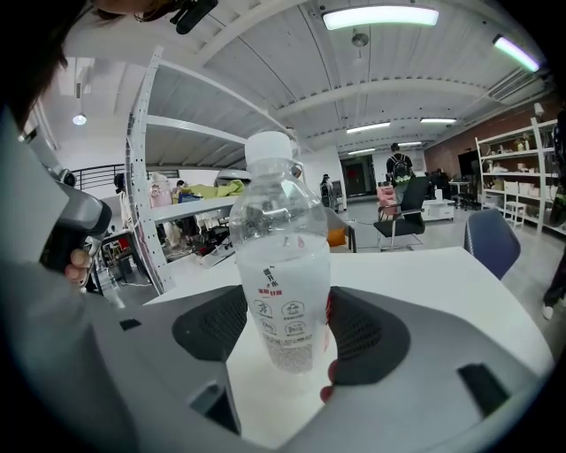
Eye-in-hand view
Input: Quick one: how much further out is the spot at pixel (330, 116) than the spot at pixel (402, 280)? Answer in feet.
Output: roughly 8.7 feet
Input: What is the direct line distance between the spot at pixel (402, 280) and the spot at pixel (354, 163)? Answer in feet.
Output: roughly 20.5 feet
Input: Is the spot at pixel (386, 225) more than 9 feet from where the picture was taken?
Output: no
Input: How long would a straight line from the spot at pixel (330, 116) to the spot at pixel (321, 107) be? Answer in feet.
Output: roughly 1.8 feet
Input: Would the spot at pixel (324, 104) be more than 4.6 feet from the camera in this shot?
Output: yes
